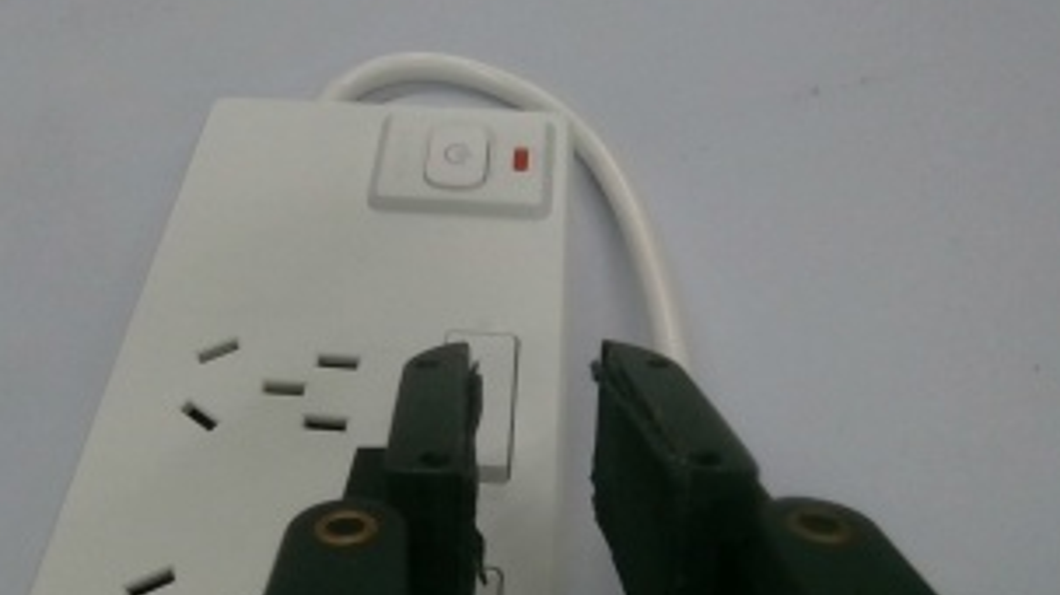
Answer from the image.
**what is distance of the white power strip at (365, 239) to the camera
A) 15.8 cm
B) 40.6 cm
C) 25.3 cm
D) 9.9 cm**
A) 15.8 cm

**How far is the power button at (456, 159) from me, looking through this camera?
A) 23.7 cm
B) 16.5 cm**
B) 16.5 cm

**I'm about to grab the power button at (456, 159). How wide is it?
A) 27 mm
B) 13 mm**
B) 13 mm

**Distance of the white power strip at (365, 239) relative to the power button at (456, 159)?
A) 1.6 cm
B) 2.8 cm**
B) 2.8 cm

